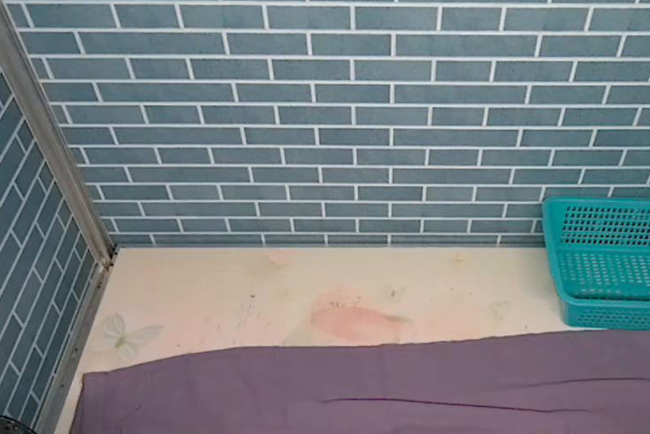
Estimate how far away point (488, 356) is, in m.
1.093
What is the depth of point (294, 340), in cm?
110.1
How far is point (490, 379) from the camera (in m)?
1.055
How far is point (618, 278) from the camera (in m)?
1.194
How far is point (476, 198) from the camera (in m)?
1.184
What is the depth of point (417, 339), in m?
1.101
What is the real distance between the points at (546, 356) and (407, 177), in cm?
39.7
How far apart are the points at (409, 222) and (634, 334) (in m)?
0.454
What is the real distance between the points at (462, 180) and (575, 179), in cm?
20.4
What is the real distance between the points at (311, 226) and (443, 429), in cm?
48.8
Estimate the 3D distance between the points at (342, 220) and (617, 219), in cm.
51.2
